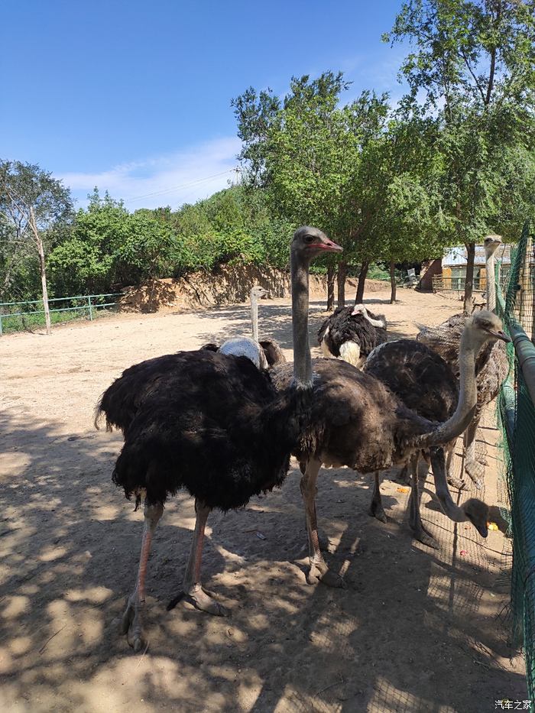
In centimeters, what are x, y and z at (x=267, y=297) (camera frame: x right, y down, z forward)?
(-2, -313, 2847)

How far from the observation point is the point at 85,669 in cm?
269

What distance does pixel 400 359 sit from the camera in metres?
4.20

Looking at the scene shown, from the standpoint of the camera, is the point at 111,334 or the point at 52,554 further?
the point at 111,334

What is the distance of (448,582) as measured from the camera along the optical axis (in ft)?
10.9

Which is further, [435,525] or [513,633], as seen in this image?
[435,525]

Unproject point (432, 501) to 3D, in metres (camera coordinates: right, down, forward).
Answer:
(1.38, 1.22, 4.48)

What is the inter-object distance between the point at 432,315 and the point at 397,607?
631 inches

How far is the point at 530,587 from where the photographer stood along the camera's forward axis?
4.81 feet

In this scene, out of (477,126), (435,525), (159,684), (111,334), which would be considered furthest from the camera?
(111,334)

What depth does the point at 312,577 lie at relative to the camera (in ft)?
11.2

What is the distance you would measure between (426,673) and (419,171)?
10482mm

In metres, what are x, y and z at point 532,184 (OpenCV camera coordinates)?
(4.65, -3.02, 9.41)

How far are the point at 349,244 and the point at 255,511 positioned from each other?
9.53 m

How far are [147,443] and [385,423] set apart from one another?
4.58 feet

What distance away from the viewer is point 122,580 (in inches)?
134

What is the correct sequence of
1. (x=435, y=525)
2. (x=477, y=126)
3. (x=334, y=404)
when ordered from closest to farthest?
(x=334, y=404) < (x=435, y=525) < (x=477, y=126)

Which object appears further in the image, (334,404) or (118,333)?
(118,333)

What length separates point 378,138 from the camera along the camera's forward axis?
12.5 meters

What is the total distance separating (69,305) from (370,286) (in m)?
18.8

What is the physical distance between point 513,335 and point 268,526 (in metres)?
2.53

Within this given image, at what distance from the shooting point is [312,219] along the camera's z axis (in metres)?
12.5

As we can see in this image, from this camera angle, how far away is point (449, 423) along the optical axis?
2.96 metres
